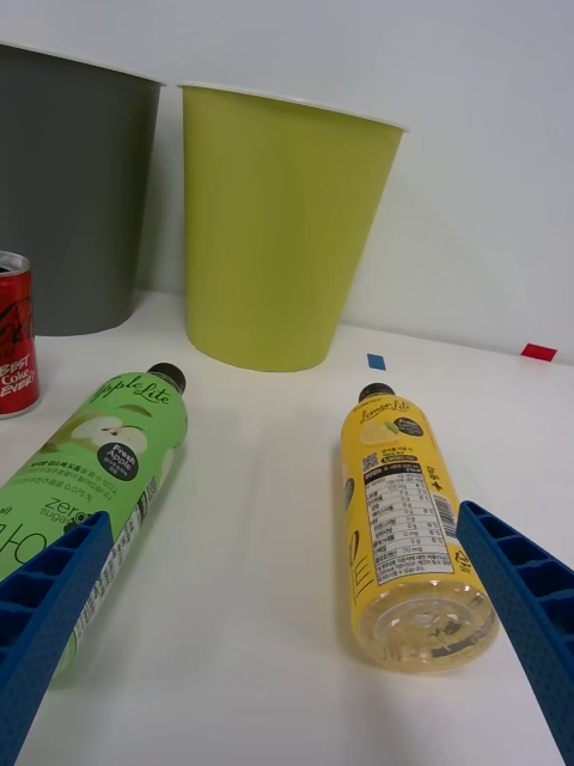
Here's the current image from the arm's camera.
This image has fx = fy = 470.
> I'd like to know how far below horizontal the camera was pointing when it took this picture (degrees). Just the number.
28
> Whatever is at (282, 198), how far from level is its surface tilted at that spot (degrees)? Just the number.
82
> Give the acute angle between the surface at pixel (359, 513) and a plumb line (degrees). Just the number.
24
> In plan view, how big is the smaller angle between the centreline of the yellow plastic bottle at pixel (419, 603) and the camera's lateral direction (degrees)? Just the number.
89
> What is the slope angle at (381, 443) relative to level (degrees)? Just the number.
29
